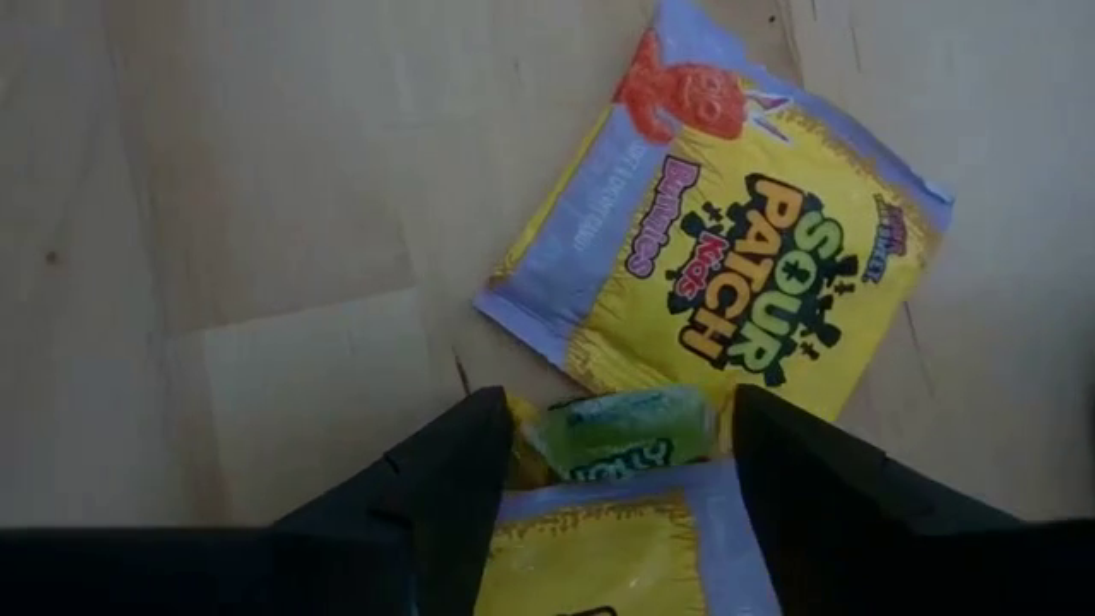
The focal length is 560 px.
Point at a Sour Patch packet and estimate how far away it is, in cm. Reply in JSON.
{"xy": [712, 266], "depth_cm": 10.8}
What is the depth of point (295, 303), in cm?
10.1
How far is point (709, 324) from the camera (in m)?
0.107
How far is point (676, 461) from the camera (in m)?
0.101
